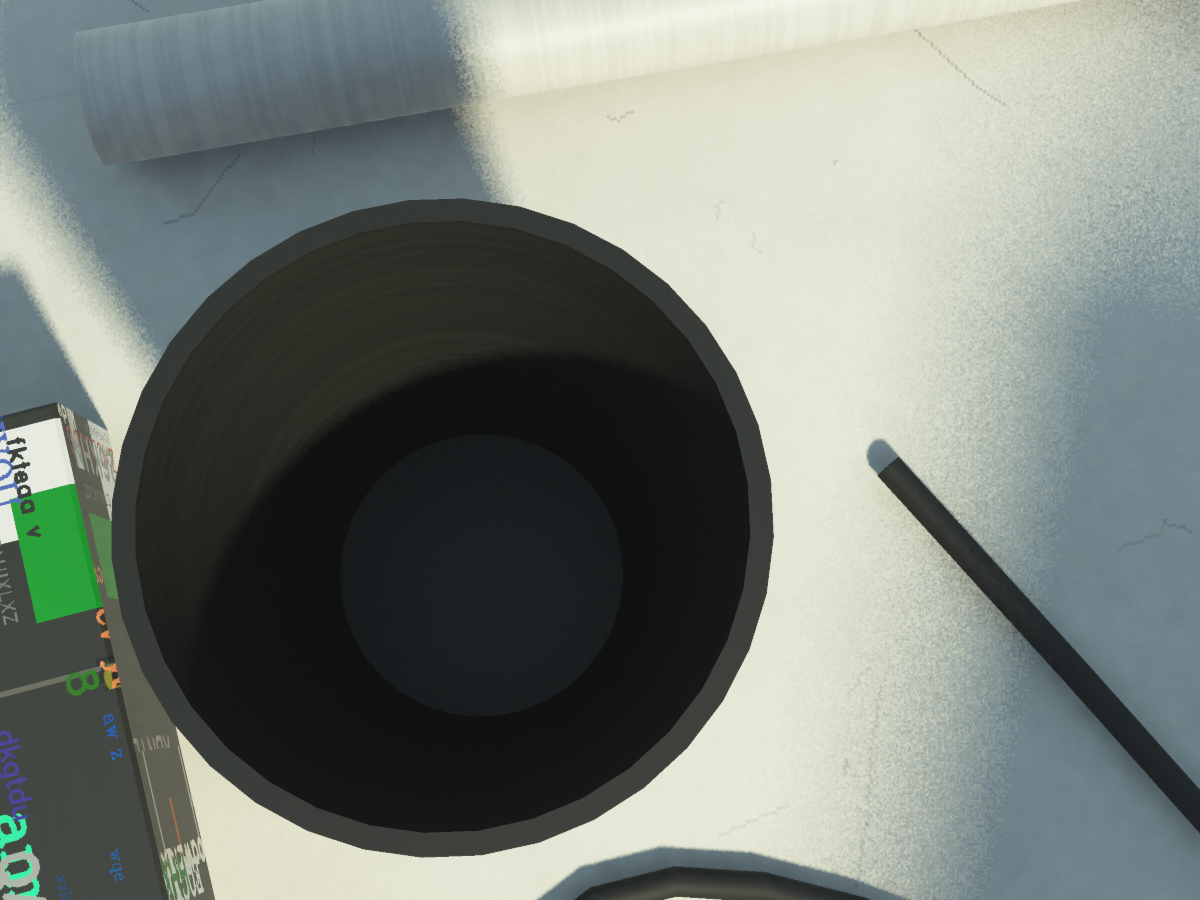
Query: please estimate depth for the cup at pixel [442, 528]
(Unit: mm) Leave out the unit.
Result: 323
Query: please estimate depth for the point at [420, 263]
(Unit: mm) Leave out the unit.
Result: 238
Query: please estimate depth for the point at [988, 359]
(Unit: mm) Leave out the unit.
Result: 334
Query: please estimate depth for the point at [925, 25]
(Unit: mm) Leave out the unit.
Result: 331
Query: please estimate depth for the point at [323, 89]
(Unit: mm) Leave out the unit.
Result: 315
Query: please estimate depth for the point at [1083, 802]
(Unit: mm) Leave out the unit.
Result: 323
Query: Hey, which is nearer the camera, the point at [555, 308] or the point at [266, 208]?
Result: point at [555, 308]
